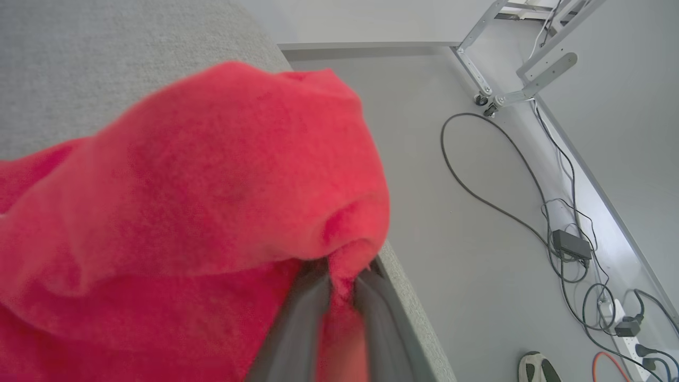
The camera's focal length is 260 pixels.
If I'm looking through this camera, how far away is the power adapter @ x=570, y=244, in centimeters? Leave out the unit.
61.9
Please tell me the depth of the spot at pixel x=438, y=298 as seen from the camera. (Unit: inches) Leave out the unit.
19.2
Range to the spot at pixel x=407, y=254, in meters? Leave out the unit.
0.503
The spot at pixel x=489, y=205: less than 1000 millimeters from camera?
yes
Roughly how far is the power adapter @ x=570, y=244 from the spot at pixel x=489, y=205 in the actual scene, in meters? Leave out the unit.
0.231
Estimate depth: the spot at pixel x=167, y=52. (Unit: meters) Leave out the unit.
0.185
